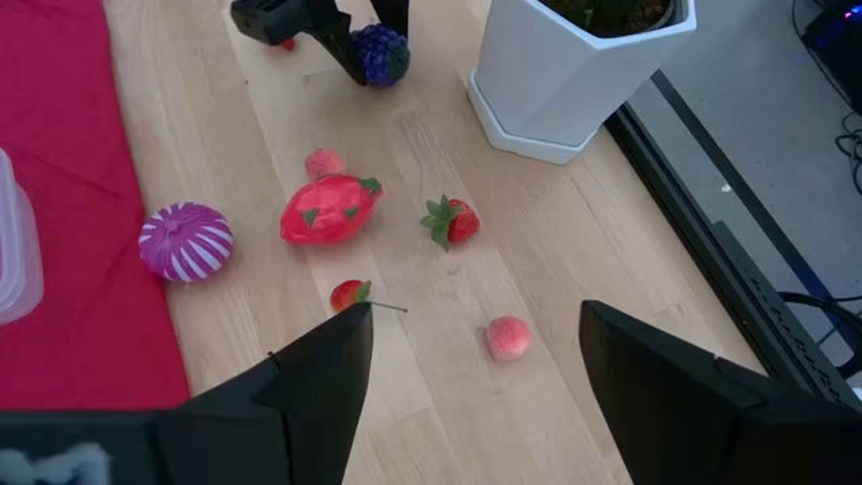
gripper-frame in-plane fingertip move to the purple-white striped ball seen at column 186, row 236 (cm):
left 16.8 / down 3.6
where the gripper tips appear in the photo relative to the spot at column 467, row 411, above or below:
above
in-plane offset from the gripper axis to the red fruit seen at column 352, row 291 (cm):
left 6.7 / down 8.2
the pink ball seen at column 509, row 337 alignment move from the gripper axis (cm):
right 4.2 / down 10.9
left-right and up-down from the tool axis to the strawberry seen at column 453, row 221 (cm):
right 0.4 / down 4.2
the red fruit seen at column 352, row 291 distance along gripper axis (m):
0.178
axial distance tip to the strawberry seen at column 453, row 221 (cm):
21.4
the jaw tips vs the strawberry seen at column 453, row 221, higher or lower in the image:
lower
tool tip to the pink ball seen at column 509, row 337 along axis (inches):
6.5
